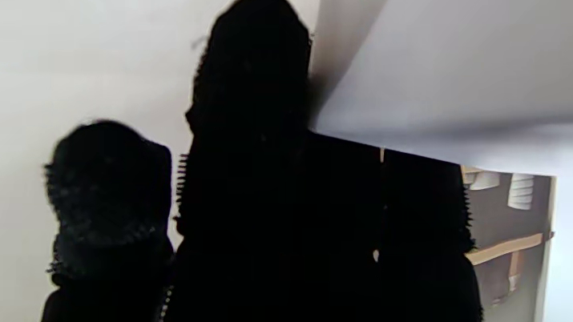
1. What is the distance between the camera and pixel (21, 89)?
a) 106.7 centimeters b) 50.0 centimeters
b) 50.0 centimeters
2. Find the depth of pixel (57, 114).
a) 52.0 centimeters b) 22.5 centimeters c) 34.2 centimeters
a) 52.0 centimeters
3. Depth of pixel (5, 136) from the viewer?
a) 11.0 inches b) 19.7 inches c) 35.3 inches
b) 19.7 inches
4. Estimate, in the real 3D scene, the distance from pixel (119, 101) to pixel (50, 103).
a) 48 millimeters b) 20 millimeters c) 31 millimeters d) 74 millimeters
d) 74 millimeters
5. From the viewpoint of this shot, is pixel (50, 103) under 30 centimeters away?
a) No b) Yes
a) No
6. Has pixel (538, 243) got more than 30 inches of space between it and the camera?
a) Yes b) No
a) Yes
